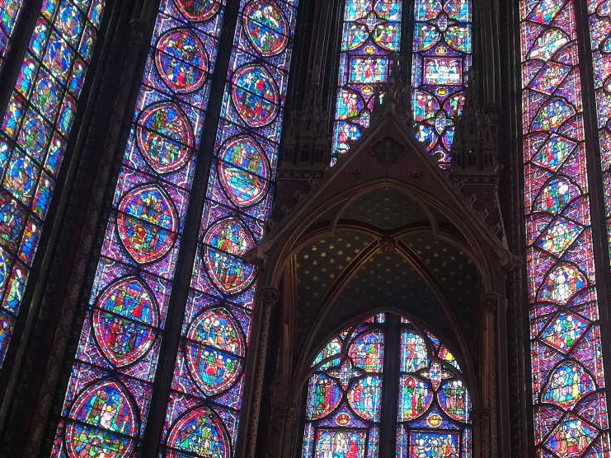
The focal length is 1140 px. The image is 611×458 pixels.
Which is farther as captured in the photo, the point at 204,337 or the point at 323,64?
the point at 323,64

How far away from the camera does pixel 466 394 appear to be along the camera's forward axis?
12.2m

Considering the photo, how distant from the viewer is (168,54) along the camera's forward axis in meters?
13.8

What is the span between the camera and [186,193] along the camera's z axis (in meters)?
12.9

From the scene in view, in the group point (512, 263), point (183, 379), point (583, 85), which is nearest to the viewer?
point (512, 263)

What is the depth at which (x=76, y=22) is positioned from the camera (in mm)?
12900

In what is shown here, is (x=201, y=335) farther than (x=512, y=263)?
Yes

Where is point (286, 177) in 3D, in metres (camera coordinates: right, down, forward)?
(-0.17, -0.46, 10.51)

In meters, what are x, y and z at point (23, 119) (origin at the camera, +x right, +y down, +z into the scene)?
(-2.78, -1.07, 11.67)

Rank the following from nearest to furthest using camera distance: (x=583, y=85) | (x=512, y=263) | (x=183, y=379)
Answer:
(x=512, y=263) < (x=183, y=379) < (x=583, y=85)

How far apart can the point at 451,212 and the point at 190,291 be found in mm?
3539

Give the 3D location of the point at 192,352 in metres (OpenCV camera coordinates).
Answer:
(-1.18, 1.29, 11.93)

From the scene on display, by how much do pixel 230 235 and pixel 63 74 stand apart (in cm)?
245

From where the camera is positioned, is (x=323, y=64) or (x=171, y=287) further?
(x=323, y=64)

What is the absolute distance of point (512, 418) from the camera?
37.5 ft

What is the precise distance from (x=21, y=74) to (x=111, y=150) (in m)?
1.22

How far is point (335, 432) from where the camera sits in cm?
1190

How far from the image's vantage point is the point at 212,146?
13.4 m

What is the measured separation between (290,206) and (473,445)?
2.95 meters

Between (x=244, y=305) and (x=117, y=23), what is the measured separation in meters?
3.61

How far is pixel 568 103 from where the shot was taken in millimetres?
13834

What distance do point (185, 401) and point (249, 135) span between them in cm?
367

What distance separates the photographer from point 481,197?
10.4m
